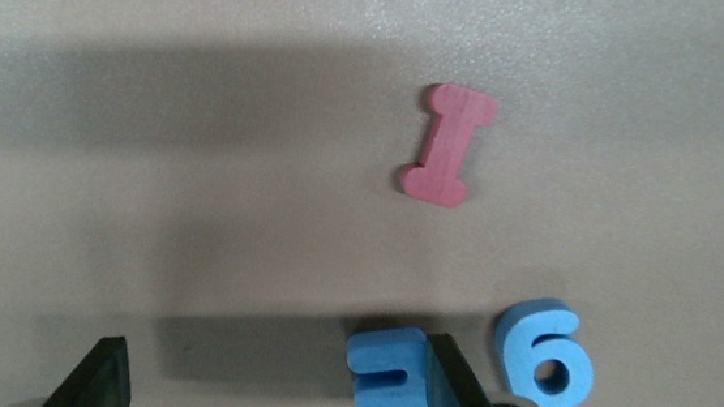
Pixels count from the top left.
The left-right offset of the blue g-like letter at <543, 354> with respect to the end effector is 3.0 inches to the right.
